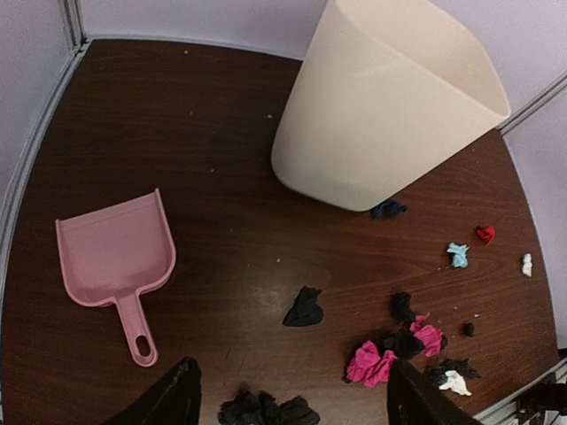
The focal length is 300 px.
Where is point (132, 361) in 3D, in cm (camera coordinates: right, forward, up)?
(-18.0, 28.0, -15.9)

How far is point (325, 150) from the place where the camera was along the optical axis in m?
0.316

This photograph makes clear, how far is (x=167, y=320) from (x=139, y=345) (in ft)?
0.151

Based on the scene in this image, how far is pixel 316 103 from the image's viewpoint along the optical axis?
0.268 metres

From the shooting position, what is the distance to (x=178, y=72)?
1.474 feet

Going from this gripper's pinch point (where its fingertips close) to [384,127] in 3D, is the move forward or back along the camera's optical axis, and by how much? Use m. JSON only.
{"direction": "forward", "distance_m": 0.166}

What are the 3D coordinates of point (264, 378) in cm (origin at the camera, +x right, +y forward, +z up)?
(-3.2, 32.0, -18.7)

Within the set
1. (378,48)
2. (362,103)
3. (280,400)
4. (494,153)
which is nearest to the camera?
(378,48)

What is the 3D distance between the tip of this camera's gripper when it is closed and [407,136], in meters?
0.242

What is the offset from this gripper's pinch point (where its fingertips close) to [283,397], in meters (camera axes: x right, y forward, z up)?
(-0.010, 0.224, -0.160)

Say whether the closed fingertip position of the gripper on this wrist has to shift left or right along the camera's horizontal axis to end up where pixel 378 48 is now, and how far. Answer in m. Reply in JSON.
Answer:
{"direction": "right", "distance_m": 0.063}

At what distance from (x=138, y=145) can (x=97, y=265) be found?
178mm

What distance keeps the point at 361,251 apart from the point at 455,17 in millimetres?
538

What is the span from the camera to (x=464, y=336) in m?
0.429

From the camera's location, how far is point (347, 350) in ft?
1.194

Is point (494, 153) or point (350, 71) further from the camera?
point (494, 153)

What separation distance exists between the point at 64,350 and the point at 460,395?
22.78 inches

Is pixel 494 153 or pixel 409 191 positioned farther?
pixel 494 153

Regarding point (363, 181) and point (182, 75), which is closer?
point (363, 181)

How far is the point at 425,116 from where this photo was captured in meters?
0.232

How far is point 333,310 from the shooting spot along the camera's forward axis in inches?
14.93

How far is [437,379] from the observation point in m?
0.364

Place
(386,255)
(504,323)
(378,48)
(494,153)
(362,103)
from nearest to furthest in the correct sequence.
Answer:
(378,48) < (362,103) < (386,255) < (504,323) < (494,153)

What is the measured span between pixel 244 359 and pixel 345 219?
0.243 meters

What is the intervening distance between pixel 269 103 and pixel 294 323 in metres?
0.353

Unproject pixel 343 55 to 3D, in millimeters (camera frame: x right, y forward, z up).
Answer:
(42, 210, 132)

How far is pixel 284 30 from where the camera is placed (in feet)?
1.649
